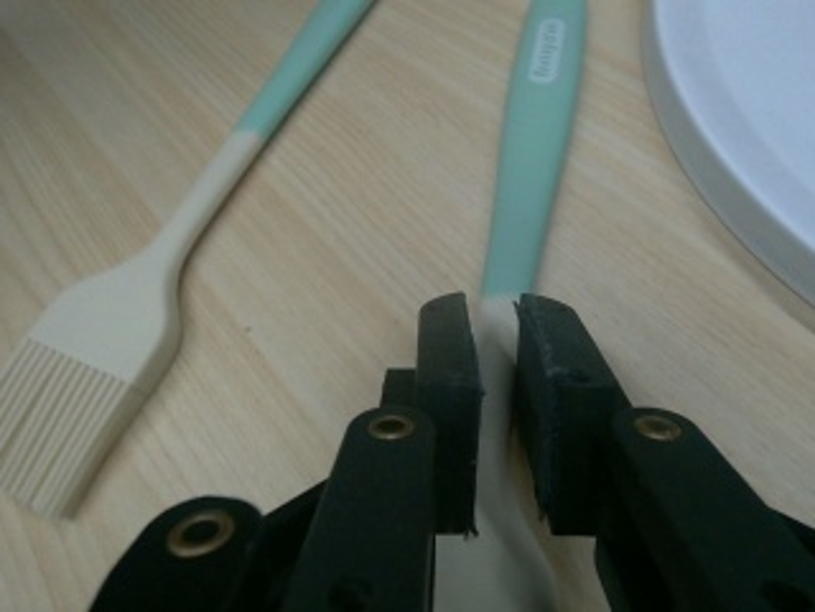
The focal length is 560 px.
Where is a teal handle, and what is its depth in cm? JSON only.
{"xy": [546, 82], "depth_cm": 13.8}
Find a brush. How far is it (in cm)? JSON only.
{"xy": [90, 360], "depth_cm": 11.9}
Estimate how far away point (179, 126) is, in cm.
15.6
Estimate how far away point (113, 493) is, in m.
0.11
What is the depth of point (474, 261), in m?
0.13
